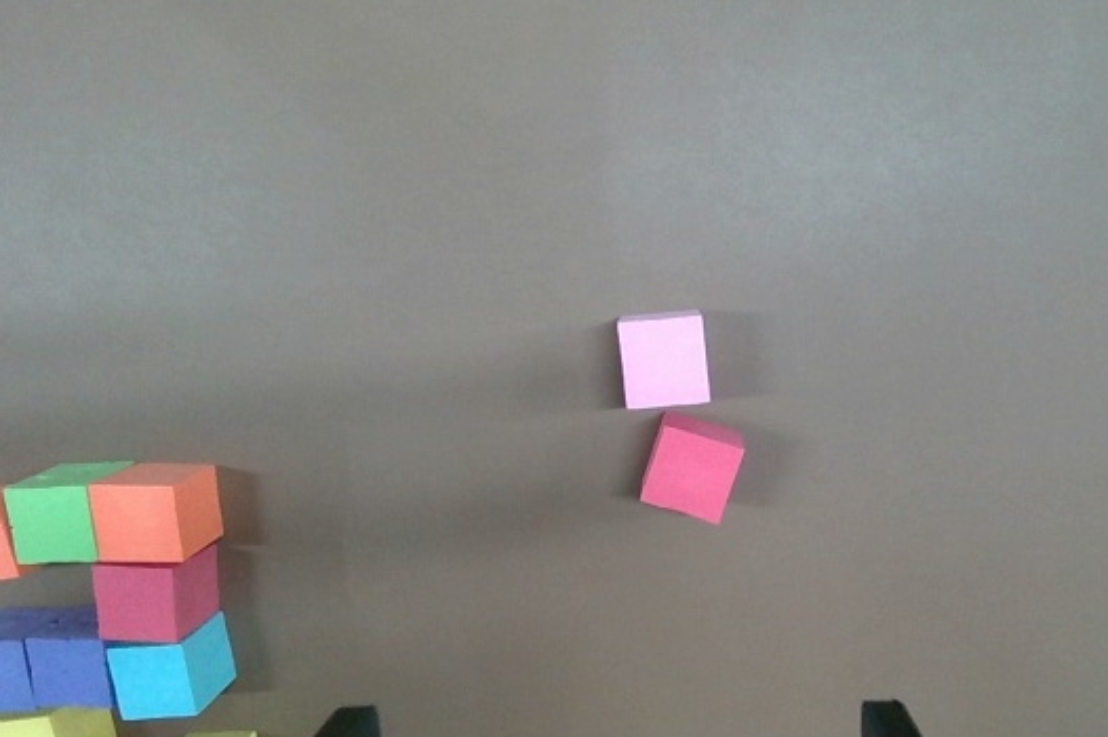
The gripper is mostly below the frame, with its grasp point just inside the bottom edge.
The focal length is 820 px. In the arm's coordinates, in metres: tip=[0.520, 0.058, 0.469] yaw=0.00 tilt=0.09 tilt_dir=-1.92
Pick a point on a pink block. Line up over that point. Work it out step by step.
Pink block: at (666, 359)
Going straight down, the gripper lands at: (673, 388)
Offset right in the image ≈ -0.004 m
Offset up in the image ≈ 0.021 m
Image right, in the arm's axes = (cos(yaw), sin(yaw)) = (cos(0.00), sin(0.00)) = (1.000, 0.000)
Image up, in the arm's axes = (-sin(yaw), cos(yaw)) = (0.000, 1.000)
Move = offset right · image right + offset up · image up = -0.004 · (1.000, 0.000) + 0.021 · (0.000, 1.000) = (-0.004, 0.021) m
New position = tip + move = (0.520, 0.058) + (-0.004, 0.021) = (0.516, 0.079) m
Length of the move = √((-0.004)² + 0.021²) = 0.021 m
Lined up before the move (within 0.02 m)? 0.021 ≥ 0.02, so no
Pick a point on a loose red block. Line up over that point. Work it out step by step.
Loose red block: at (691, 468)
Going straight down, the gripper lands at: (673, 388)
Offset right in the image ≈ 0.012 m
Offset up in the image ≈ -0.059 m
Image right, in the arm's axes = (cos(yaw), sin(yaw)) = (cos(0.00), sin(0.00)) = (1.000, 0.000)
Image up, in the arm's axes = (-sin(yaw), cos(yaw)) = (0.000, 1.000)
Move = offset right · image right + offset up · image up = 0.012 · (1.000, 0.000) + (-0.059) · (0.000, 1.000) = (0.012, -0.059) m
New position = tip + move = (0.520, 0.058) + (0.012, -0.059) = (0.532, -0.001) m
Length of the move = √(0.012² + (-0.059)²) = 0.060 m
Lined up before the move (within 0.02 m)? 0.060 ≥ 0.02, so no
